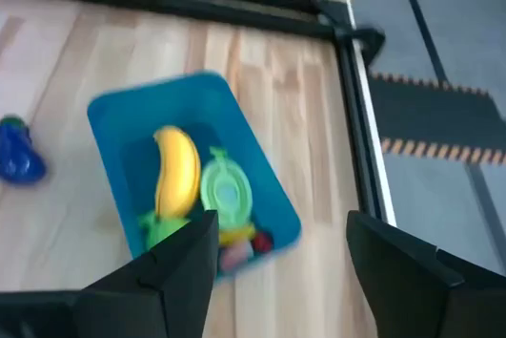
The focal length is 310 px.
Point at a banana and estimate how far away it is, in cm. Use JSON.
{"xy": [177, 191], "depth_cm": 28.4}
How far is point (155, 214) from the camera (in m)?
0.286
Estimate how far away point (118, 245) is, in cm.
27.8
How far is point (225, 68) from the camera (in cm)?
39.9
